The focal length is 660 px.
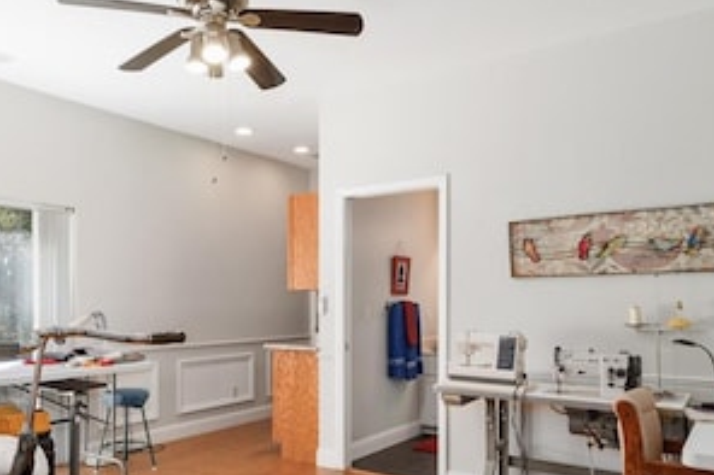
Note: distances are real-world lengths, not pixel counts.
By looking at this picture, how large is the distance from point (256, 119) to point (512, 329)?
110 inches

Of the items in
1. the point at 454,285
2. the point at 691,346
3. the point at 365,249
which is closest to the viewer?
the point at 691,346

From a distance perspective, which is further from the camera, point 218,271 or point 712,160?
point 218,271

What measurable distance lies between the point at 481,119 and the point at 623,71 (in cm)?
81

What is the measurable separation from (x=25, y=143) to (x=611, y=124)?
3866 mm

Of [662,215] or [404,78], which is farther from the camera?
[404,78]

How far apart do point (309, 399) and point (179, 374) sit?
1.35 metres

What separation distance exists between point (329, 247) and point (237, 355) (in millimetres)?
2050

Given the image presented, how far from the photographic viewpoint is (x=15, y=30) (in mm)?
3655

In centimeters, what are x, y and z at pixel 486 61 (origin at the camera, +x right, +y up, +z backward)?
(76, 106, -436)

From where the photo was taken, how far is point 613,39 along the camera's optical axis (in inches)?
158

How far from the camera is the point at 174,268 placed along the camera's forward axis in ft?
19.2

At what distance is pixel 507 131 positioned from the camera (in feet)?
14.0

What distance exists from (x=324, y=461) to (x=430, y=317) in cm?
205

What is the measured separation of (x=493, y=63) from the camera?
4345mm

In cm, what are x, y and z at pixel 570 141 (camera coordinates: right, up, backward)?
(119, 53, -405)

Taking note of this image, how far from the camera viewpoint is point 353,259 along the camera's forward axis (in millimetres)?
5110

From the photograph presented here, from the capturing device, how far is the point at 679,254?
3.68 metres

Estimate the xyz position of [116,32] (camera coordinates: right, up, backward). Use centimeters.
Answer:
(-137, 114, -373)

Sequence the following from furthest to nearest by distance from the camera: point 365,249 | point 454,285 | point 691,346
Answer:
point 365,249, point 454,285, point 691,346

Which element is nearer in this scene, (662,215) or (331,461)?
(662,215)

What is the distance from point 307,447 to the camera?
498cm

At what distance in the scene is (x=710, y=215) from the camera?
3623 millimetres
